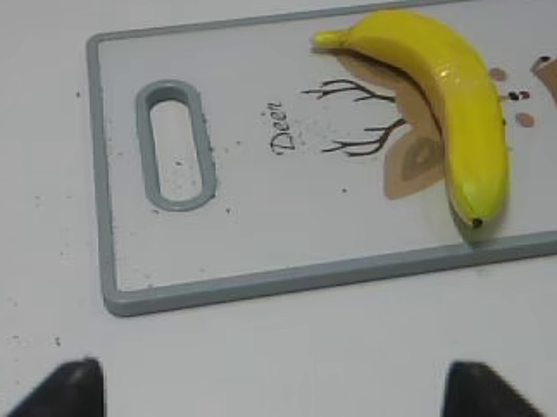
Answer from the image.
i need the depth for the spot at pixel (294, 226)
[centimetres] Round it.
46 centimetres.

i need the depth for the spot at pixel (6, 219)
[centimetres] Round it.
46 centimetres.

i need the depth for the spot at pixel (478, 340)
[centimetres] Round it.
42 centimetres.

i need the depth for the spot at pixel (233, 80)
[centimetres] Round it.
53 centimetres.

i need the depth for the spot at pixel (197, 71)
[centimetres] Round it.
54 centimetres.

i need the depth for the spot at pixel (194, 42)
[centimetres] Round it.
56 centimetres.

